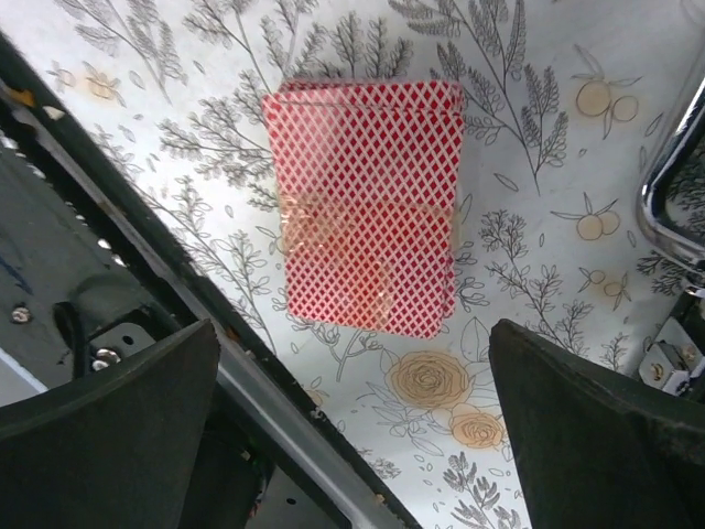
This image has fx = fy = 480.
- What width must the gripper clear to close on the red-backed card deck near (x=365, y=137)?
1. 0.100 m
2. 0.158 m
3. 0.063 m
- 3
- In this picture, how far from the camera is the red-backed card deck near (x=365, y=137)?
1. 0.704 m
2. 0.155 m
3. 0.425 m
4. 0.257 m
- 2
